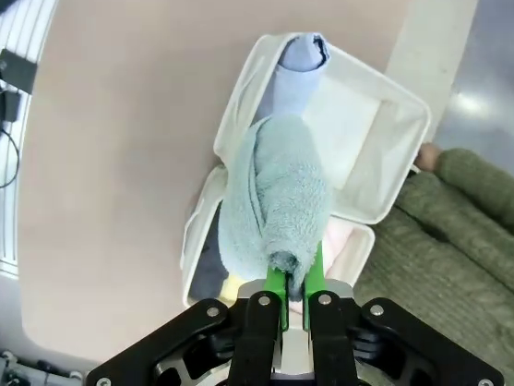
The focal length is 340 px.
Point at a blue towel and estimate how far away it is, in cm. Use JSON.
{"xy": [304, 57], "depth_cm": 36.9}
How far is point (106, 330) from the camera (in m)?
0.589
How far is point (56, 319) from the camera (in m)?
0.546
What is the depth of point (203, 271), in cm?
50.2
